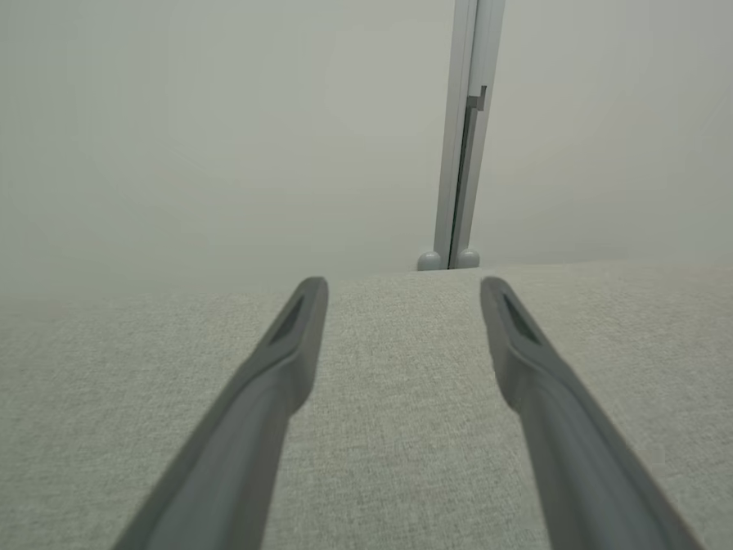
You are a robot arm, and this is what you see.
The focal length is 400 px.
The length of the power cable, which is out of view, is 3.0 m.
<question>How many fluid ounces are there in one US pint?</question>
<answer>There are 16 US fluid ounces in one US pint.</answer>
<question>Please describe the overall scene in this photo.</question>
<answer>Two grey gripper fingers extend from the bottom of the view over a flat, light grey surface with a fabric-like texture. Behind the surface is a plain, pale background with upright metallic grey framing right of centre. No loose objects are visible on the surface.</answer>
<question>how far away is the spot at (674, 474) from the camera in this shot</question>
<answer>Relative to the camera, the spot at (674, 474) sits at a depth of 16.8 centimeters.</answer>
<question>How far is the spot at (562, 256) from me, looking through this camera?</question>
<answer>Looking through the camera, the spot at (562, 256) is about 70.4 centimeters away.</answer>
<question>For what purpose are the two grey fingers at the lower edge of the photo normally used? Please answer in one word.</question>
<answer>Gripping</answer>
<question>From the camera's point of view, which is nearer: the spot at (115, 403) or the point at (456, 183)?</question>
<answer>Depth-wise, of the spot at (115, 403) and the point at (456, 183), the nearer is the spot at (115, 403).</answer>
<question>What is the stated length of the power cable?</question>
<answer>3.0 m</answer>
